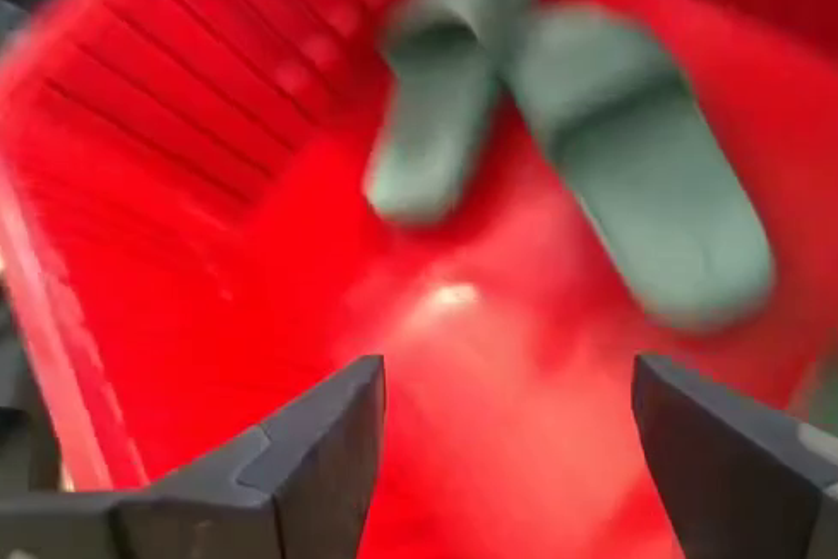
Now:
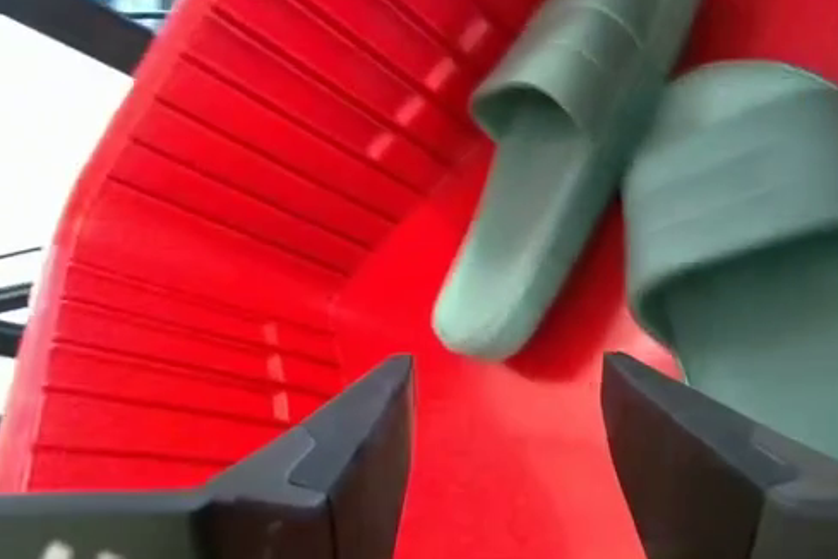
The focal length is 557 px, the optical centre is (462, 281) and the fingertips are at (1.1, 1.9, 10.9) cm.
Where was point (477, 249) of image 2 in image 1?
[396, 146]
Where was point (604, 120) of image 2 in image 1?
[494, 43]
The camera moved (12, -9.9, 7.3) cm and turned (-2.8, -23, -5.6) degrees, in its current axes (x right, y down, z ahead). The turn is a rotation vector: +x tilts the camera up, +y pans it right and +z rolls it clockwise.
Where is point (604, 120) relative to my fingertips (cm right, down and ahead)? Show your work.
Same point in image 1: (494, 43)
Lens distortion: small
Corrected for the turn = (494, 43) rotated by (2.8, 23, 5.6) degrees = (771, -6)
Shift in x = 771 − 604 = 167 px
Pixels from centre = 771 − 462 = 309 px
Depth = (focal length × move right − pixels from centre × move ahead) / shift = (557 × 12 − 309 × 7.3) / 167 = (6684 − 2255.7) / 167 = 4428.3 / 167 = 26.5 cm
Right of the camera = (x − centre x) × depth / focal length = (604 − 462) × 26.5 / 557 = 6.8 cm
Down from the camera = (y − centre y) × depth / focal length = (120 − 281) × 26.5 / 557 = -7.7 cm
From the fingertips = (right, down, depth) − fingertips = (6.8, -7.7, 26.5) − (1.1, 1.9, 10.9) = (5.7, -9.6, 15.6) cm
Between the fingers? no
